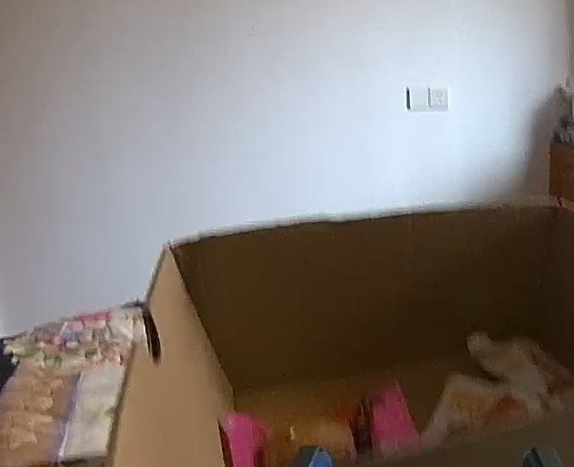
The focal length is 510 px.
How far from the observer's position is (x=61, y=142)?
5.962 ft

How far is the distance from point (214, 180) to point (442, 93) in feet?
3.107

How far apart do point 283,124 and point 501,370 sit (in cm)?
165.8

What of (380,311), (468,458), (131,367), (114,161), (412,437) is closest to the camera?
(468,458)

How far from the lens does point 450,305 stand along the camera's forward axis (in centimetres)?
37.3

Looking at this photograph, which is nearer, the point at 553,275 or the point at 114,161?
the point at 553,275

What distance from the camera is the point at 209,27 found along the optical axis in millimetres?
1777

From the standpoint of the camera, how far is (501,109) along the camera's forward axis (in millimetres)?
1962

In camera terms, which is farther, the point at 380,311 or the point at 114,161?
the point at 114,161

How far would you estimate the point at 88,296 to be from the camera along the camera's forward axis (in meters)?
1.981

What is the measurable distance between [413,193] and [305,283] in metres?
1.753

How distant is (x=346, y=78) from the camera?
74.09 inches

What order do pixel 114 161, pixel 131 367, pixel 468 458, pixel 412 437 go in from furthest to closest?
pixel 114 161 → pixel 412 437 → pixel 131 367 → pixel 468 458

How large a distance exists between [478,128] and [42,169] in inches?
68.96

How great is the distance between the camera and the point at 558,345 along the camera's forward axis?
36.1 cm

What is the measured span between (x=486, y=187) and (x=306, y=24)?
3.327 ft

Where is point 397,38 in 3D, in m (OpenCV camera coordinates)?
(0.381, -0.769, 1.854)

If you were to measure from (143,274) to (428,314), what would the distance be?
1.762 meters

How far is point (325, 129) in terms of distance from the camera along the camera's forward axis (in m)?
1.926

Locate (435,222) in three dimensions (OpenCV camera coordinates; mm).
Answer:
(106, -9, 356)

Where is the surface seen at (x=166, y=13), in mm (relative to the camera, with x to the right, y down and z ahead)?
(-489, -816, 1742)

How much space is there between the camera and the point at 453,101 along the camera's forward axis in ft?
6.366

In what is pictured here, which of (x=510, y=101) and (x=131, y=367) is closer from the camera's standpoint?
(x=131, y=367)
